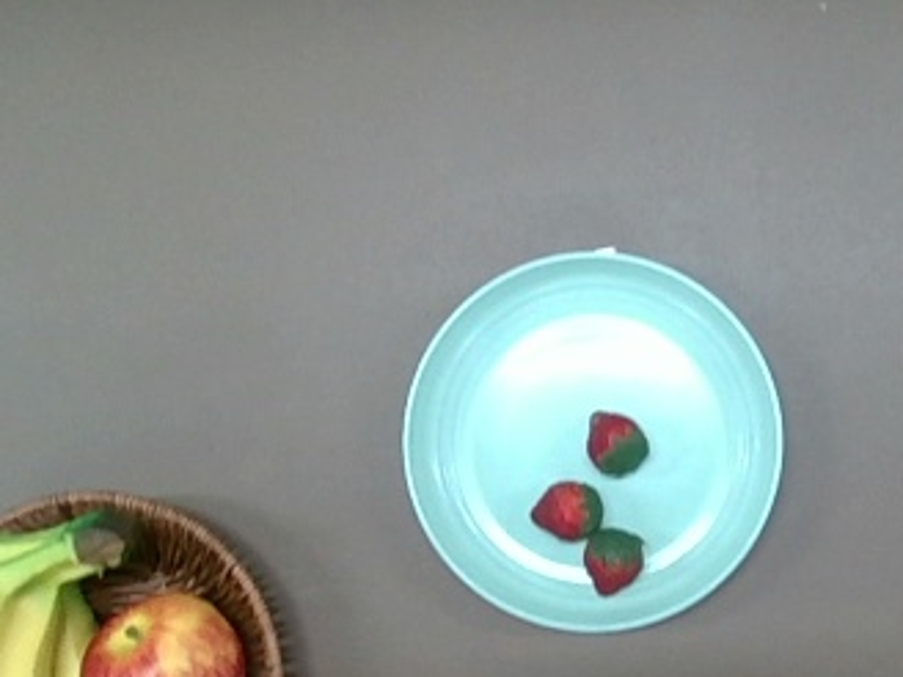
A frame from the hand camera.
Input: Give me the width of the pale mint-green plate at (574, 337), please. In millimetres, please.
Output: 195mm
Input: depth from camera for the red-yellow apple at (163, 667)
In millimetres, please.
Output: 530mm
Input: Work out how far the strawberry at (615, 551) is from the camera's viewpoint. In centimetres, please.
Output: 55.5cm
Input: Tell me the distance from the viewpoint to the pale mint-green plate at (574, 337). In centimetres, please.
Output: 57.0cm
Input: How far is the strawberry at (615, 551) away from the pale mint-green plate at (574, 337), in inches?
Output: 4.6in
